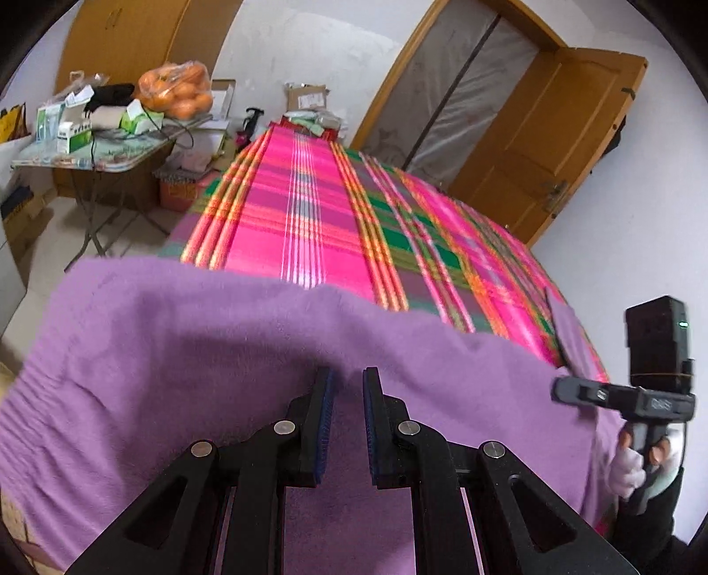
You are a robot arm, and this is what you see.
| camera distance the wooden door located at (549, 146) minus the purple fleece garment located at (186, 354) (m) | 0.827 |
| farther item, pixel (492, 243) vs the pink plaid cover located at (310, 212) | pixel (492, 243) |
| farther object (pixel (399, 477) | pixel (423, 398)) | pixel (423, 398) |
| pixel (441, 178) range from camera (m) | 1.838 |
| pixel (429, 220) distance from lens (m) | 0.384 |
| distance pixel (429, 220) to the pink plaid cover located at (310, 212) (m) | 0.207 |
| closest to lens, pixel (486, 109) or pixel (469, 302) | pixel (469, 302) |
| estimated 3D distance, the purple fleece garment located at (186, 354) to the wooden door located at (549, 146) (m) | 1.555 |
